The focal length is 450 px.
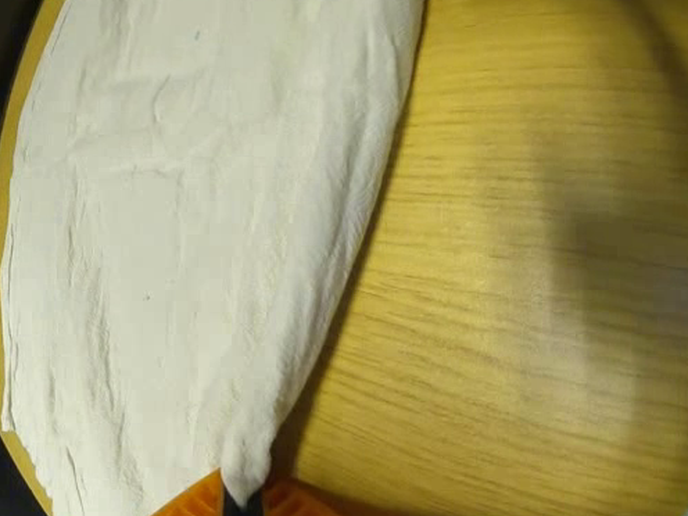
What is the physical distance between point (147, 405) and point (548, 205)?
0.569 feet

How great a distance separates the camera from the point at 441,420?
0.328 ft

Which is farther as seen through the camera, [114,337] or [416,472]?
[114,337]

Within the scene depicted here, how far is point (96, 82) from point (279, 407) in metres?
0.24

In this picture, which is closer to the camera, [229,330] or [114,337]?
[229,330]

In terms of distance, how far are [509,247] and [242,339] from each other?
87 millimetres

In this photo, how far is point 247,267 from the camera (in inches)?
5.42

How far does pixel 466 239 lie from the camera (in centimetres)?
10.0

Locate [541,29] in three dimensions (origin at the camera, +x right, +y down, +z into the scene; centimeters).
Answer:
(5.2, -6.3, 8.8)

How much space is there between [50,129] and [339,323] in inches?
11.74

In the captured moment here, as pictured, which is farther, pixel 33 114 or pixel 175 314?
pixel 33 114

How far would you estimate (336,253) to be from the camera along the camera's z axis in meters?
0.11

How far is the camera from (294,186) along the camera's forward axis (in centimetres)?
12.6

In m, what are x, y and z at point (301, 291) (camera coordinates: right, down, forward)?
(-0.011, 0.010, 0.114)

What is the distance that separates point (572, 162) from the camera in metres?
0.09

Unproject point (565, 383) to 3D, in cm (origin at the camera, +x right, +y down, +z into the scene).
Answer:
(4.9, 2.9, 8.4)

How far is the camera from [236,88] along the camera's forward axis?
5.82 inches

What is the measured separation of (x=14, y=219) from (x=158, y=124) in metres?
0.26

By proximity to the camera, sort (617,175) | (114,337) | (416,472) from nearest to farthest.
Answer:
1. (617,175)
2. (416,472)
3. (114,337)

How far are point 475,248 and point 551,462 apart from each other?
5.8 cm

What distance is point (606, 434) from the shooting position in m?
0.08

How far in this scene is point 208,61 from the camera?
16.0 centimetres

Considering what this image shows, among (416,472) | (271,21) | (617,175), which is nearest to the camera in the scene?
(617,175)
